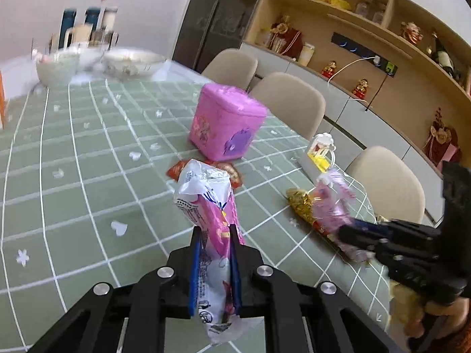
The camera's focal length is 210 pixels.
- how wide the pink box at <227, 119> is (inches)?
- 3.5 inches
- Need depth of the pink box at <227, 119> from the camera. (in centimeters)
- 24.0 centimeters
